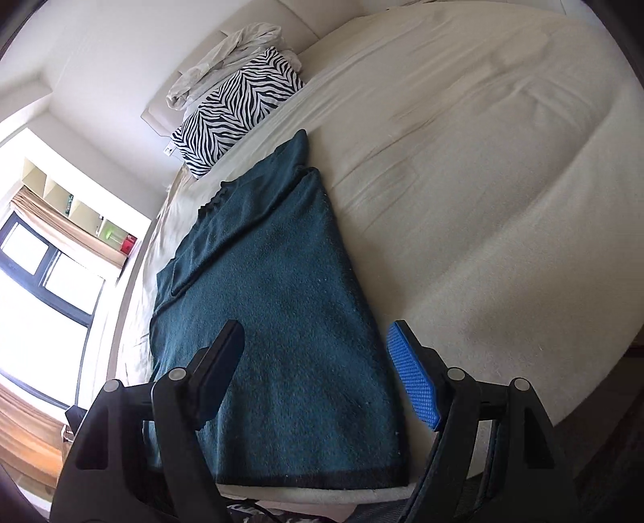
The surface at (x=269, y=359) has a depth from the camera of 22.9 cm.
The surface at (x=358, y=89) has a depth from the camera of 37.0 cm.
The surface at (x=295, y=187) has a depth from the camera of 35.4 cm.
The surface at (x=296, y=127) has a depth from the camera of 45.1 cm.
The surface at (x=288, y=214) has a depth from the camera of 33.4 cm.
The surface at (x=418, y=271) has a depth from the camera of 18.0 cm.
